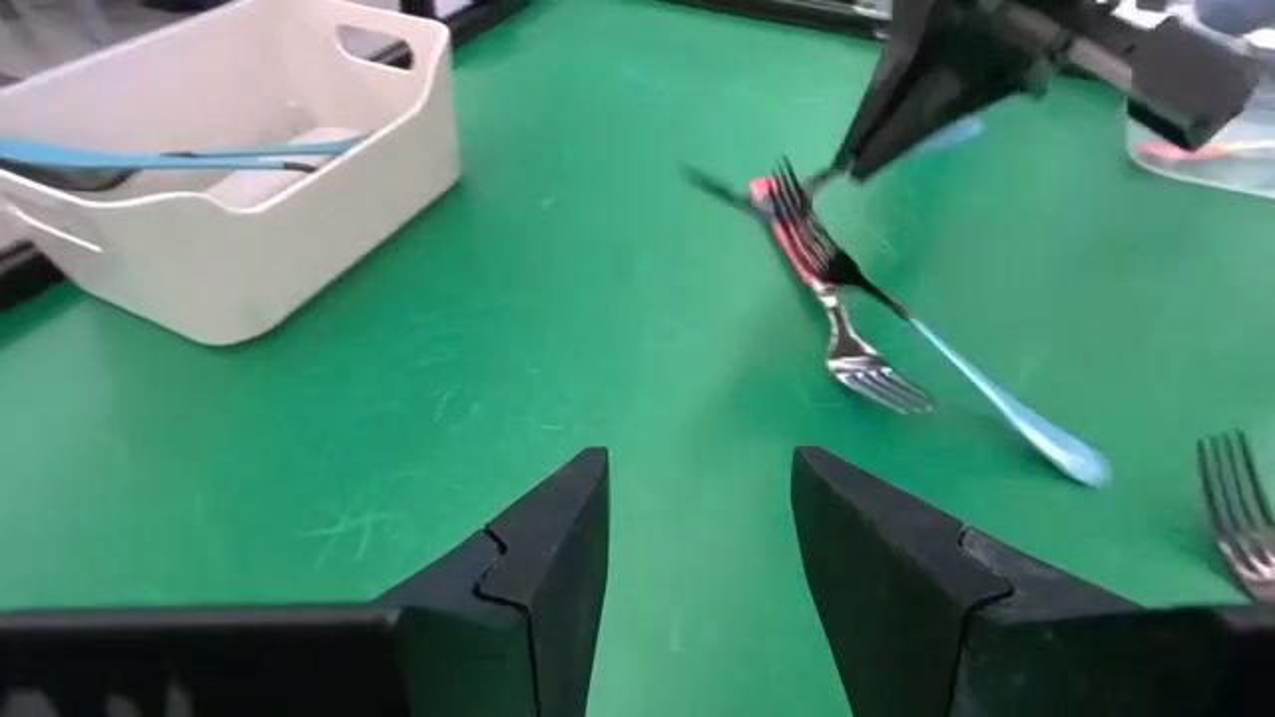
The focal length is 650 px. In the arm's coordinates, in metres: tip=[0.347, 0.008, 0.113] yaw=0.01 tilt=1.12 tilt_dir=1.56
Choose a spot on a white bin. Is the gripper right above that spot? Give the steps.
White bin: pixel (242, 78)
Going straight down, the gripper lands at: (667, 700)
Gap right in the picture ≈ -0.245 m
Gap up in the picture ≈ 0.320 m
Picture right, in the arm's axes = (cos(yaw), sin(yaw)) = (cos(0.01), sin(0.01)) = (1.000, 0.010)
Picture up, in the arm's axes = (-sin(yaw), cos(yaw)) = (-0.010, 1.000)
Move = gap right × picture right + gap up × picture up = -0.245 × (1.000, 0.010) + 0.320 × (-0.010, 1.000) = (-0.248, 0.318) m
Goal = tip + move = (0.347, 0.008) + (-0.248, 0.318) = (0.099, 0.326) m
Length of the move = √((-0.248)² + 0.318²) = 0.403 m
Lined up (within 0.02 m)? 0.403 ≥ 0.02, so no
